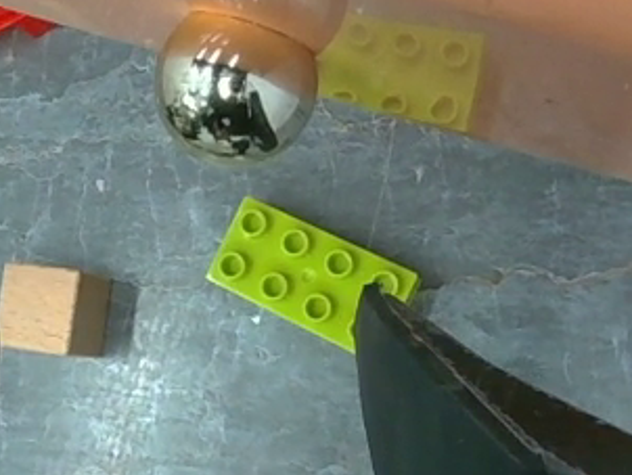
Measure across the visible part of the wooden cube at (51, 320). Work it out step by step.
Physical size ≈ 3.0 cm
Edge pixels: (48, 355), (58, 267)
Size in pixels = √((58 − 48)² + (355 − 267)²) = 89 px
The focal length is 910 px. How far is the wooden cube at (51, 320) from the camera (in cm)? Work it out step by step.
Depth = focal length × physical size ÷ size in pixels = 910 × 3.0 ÷ 89 = 30.7 cm
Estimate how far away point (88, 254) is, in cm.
34.5
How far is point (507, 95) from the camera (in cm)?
11.3
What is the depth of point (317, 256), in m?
0.298
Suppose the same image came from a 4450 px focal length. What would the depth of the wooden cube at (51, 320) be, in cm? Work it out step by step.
Depth = focal length × physical size ÷ size in pixels = 4450 × 3.0 ÷ 89 = 150.0 cm
